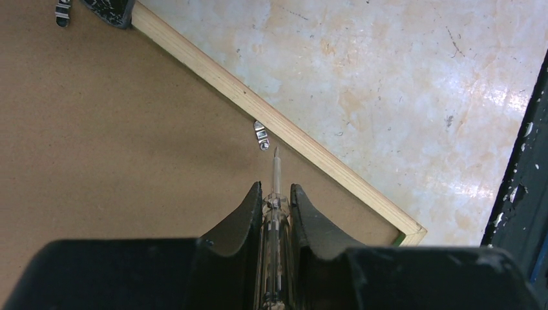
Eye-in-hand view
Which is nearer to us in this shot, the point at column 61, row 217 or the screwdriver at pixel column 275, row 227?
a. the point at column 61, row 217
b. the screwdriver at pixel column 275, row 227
b.
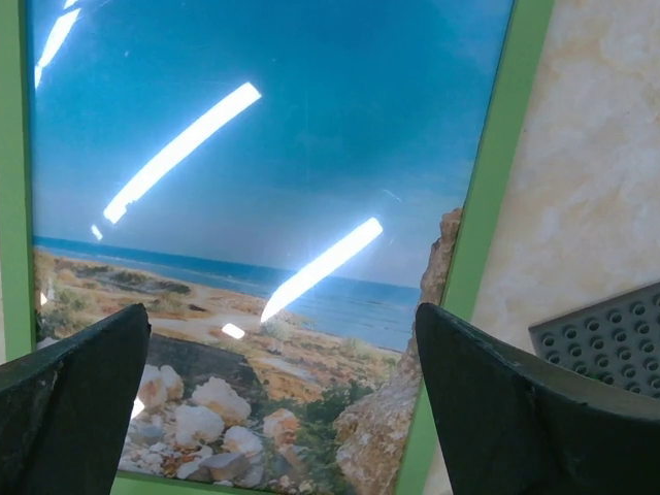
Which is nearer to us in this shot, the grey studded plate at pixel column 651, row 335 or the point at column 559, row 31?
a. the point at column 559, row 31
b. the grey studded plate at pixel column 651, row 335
a.
